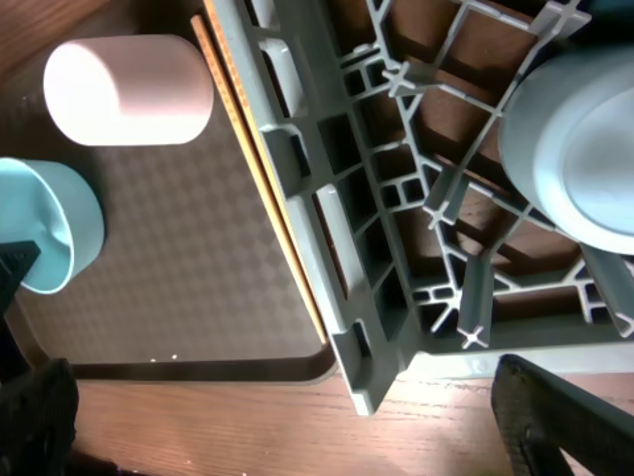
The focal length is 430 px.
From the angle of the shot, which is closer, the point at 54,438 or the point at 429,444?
the point at 54,438

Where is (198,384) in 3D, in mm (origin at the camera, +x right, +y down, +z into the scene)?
(-105, 130, 372)

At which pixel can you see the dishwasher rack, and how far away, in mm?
(385, 265), 252 mm

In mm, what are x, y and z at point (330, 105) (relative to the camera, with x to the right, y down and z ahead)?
(7, -69, 224)

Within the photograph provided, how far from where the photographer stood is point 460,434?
30.5cm

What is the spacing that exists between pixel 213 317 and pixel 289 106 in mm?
214

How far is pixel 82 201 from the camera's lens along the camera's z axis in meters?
0.34

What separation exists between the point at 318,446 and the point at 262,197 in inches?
8.40

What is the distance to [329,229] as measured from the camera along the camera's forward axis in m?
0.21

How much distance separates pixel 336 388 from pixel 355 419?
0.096 ft

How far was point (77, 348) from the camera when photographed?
44.2 cm

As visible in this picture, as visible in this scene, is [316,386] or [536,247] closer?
[536,247]

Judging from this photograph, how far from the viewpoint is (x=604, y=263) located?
0.20 meters

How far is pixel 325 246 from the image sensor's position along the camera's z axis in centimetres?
19.2

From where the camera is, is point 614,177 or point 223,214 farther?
point 223,214

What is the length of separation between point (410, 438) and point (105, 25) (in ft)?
1.24

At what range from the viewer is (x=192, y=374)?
375mm

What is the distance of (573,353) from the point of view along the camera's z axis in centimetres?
23.3
